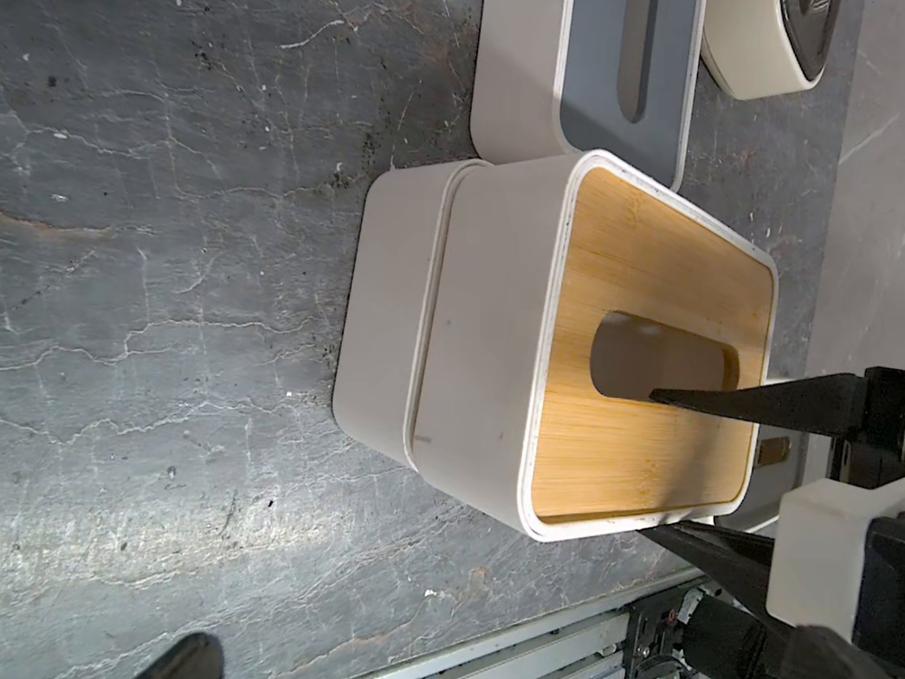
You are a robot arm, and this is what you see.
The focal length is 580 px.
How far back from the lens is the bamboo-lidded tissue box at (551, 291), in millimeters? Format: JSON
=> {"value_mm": 183}
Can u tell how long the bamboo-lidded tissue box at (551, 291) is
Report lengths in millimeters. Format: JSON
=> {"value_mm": 209}
